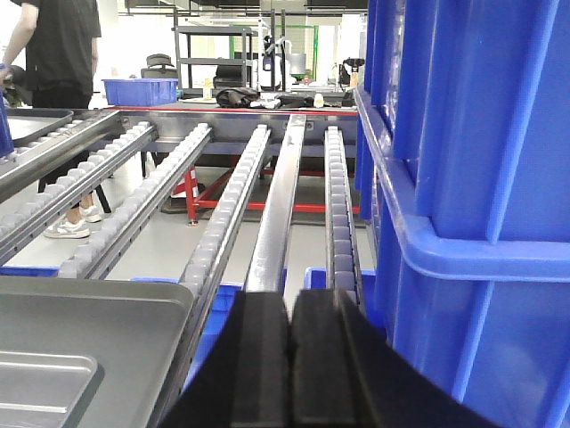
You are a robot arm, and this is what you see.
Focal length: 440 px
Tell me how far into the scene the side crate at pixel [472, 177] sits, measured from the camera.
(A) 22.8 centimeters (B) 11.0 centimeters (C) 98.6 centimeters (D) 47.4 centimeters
A
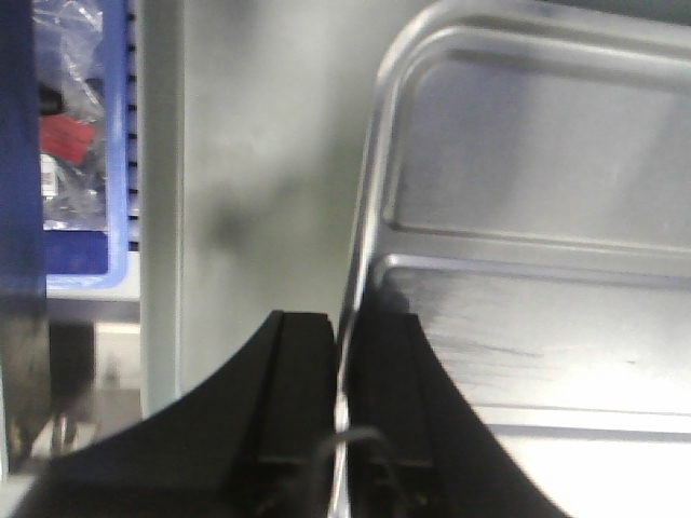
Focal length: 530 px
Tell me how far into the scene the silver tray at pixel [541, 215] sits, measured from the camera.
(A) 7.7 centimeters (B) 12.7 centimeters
B
